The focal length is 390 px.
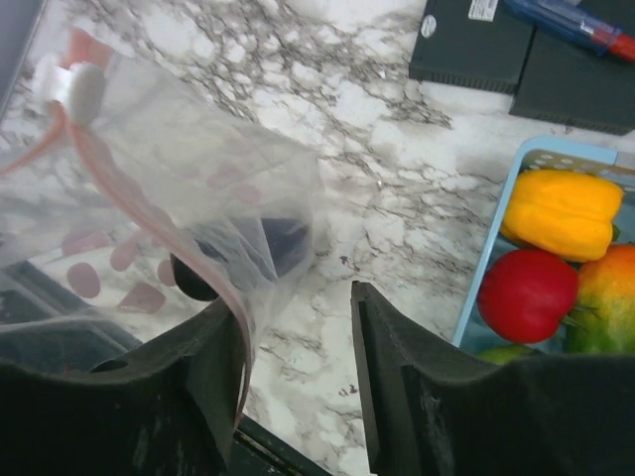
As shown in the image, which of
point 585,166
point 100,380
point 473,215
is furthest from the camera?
point 473,215

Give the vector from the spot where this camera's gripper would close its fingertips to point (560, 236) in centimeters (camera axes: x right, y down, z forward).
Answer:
(19.2, -2.3, 15.1)

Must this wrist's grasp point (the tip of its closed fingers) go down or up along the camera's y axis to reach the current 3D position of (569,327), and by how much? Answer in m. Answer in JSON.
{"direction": "down", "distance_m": 0.054}

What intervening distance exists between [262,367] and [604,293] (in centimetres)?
33.2

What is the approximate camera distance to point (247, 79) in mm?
441

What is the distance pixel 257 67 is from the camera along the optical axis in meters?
0.438

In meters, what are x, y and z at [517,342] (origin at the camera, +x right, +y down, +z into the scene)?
(0.162, 0.084, 0.318)

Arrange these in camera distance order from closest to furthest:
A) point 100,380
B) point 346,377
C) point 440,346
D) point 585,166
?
1. point 100,380
2. point 440,346
3. point 585,166
4. point 346,377

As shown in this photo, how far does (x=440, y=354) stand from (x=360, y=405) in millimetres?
358

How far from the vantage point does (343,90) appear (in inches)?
16.23

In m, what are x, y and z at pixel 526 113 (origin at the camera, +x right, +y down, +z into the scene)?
(0.191, -0.118, 0.357)

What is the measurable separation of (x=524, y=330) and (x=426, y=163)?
0.181 metres

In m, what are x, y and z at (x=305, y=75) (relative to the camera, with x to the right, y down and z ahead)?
(-0.017, -0.180, 0.424)

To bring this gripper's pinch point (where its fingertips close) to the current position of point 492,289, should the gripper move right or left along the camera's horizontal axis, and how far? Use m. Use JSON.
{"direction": "right", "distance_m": 0.145}

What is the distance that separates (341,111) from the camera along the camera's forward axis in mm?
413

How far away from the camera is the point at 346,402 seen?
40.8cm

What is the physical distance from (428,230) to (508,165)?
0.098 metres

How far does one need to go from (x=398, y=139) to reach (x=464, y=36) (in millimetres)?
110

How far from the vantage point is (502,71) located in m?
0.350

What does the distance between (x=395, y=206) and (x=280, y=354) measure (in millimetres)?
202

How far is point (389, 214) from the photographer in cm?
39.9

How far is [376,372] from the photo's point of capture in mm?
103

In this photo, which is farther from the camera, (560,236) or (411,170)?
(411,170)

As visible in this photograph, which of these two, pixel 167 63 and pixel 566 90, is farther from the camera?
pixel 167 63

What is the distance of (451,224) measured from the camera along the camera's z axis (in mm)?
383

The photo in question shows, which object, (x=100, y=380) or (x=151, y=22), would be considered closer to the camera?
(x=100, y=380)

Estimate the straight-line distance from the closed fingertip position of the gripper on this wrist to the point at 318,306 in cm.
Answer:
27.3
